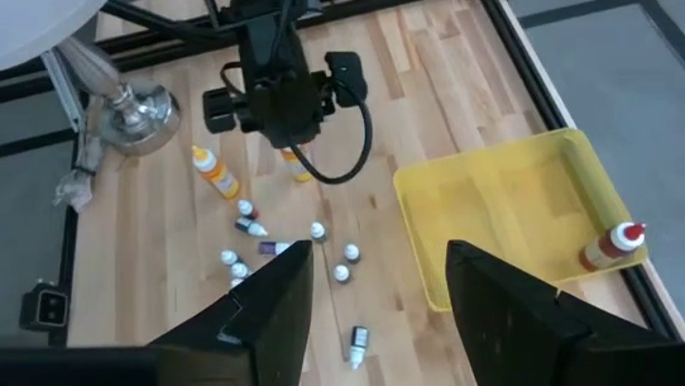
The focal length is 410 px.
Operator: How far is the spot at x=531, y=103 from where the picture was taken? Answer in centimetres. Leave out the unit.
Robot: 63
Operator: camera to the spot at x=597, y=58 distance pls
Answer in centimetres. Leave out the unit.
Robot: 168
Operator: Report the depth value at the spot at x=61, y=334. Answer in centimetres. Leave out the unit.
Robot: 55
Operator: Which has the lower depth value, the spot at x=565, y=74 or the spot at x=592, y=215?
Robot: spot at x=592, y=215
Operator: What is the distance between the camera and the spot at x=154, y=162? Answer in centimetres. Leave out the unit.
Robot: 66
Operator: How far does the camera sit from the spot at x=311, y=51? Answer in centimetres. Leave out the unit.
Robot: 72
